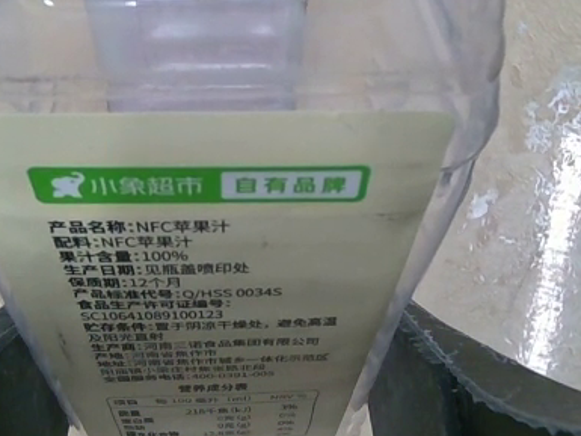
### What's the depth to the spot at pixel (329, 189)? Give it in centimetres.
approximately 6.6 centimetres

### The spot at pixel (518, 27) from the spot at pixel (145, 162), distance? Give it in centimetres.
approximately 32.8 centimetres

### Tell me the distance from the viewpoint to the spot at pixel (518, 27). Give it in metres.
approximately 0.336 metres

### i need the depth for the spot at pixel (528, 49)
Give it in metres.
approximately 0.331 metres

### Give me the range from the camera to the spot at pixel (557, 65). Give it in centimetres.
approximately 32.6 centimetres

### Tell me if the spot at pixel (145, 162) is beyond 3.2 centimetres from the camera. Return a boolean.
true

